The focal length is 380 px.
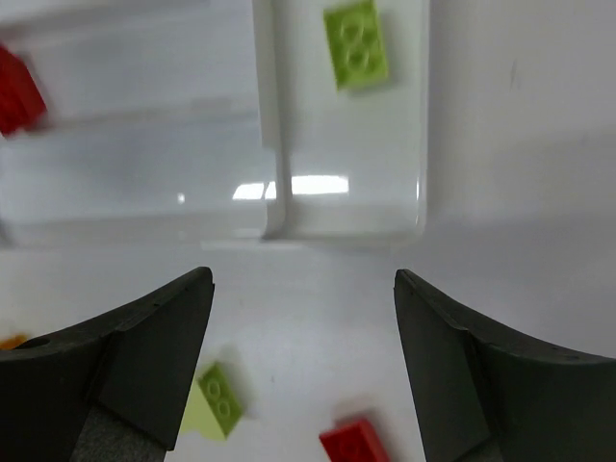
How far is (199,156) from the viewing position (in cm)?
26.9

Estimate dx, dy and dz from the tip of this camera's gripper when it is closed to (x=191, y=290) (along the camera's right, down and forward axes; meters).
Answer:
(-0.036, 0.001, -0.025)

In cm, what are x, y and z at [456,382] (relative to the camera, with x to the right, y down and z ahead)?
(3.1, 3.4, 8.3)

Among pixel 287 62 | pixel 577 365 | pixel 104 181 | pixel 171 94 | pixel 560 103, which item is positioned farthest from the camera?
pixel 104 181

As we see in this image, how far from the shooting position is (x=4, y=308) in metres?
0.334

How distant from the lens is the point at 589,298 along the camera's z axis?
225 mm

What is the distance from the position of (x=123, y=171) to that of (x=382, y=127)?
19.5 cm

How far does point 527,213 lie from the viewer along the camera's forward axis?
0.227m

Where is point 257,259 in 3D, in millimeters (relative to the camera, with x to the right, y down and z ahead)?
(-42, 22, 271)

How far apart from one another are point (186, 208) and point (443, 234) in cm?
18.1

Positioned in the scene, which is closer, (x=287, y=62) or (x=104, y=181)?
(x=287, y=62)

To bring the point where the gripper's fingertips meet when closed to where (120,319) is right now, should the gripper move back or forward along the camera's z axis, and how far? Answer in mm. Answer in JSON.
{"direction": "back", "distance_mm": 58}

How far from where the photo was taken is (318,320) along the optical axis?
0.875 feet

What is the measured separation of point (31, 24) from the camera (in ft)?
0.942

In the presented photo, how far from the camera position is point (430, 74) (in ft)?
0.751

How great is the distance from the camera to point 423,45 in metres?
0.227

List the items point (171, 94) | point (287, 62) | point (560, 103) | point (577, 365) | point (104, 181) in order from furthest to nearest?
point (104, 181) → point (171, 94) → point (287, 62) → point (560, 103) → point (577, 365)

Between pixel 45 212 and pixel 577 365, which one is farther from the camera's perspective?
pixel 45 212

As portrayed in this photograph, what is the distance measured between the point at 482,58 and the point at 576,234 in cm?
11.8

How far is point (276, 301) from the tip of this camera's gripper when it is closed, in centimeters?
12.9

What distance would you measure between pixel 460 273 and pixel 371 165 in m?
0.090

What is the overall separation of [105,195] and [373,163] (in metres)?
0.207

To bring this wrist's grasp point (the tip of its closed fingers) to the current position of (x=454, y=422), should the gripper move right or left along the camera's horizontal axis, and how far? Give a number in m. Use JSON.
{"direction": "right", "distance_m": 0.037}

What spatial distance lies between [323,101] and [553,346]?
203 mm

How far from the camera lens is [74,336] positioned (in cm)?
8.0

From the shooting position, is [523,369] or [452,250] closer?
[523,369]

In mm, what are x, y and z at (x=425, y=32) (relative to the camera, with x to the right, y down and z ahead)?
(66, -118, 226)
